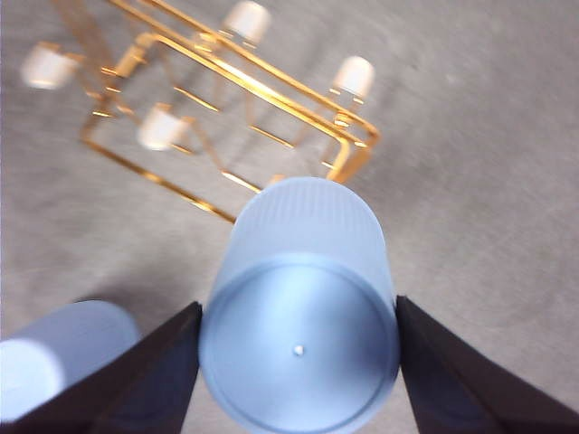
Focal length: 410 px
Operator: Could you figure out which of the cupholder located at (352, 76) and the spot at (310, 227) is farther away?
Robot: the cupholder located at (352, 76)
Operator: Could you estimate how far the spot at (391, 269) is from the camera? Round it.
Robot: 40 centimeters
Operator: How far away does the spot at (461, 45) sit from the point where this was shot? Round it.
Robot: 44 centimeters
